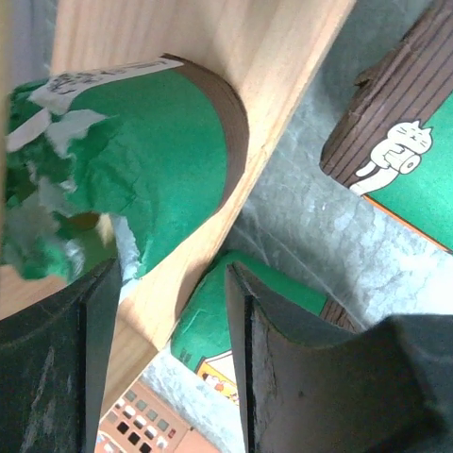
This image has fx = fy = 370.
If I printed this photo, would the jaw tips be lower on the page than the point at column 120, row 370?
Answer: No.
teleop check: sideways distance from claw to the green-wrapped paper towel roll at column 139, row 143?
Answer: Estimate: 0.018 metres left.
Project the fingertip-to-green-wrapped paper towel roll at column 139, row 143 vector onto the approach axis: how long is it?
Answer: 0.047 metres forward.
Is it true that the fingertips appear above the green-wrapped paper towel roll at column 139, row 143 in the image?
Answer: No.
